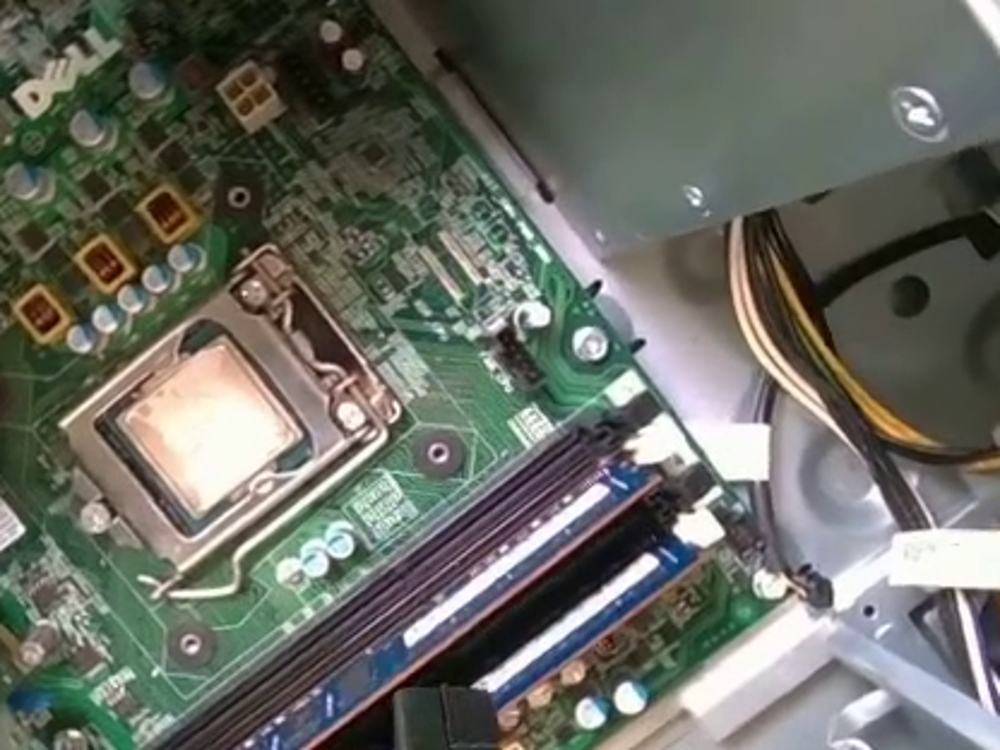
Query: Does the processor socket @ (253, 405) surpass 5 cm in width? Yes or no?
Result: Yes
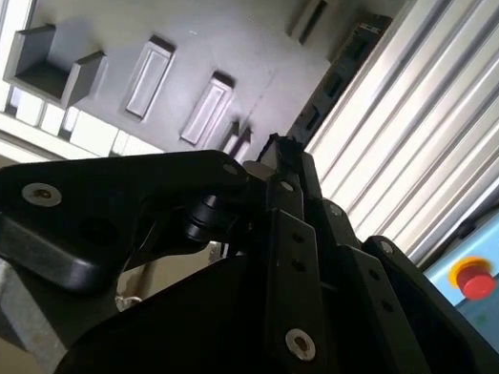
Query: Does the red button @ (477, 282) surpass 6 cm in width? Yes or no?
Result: No
